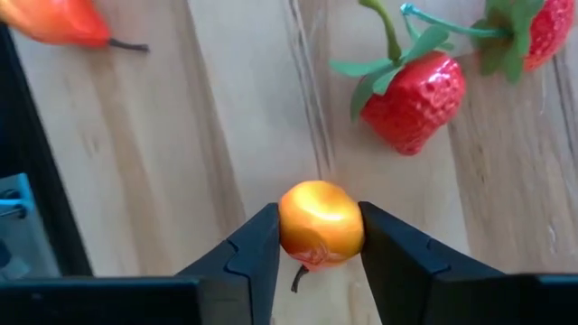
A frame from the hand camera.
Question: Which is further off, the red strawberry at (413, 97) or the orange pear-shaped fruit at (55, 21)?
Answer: orange pear-shaped fruit

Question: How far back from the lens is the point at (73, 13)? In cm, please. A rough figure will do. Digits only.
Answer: 11

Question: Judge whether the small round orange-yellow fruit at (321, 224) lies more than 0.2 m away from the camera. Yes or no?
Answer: no

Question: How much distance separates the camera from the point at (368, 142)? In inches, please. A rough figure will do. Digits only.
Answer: 4

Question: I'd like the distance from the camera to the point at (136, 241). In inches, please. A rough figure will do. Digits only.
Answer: 6

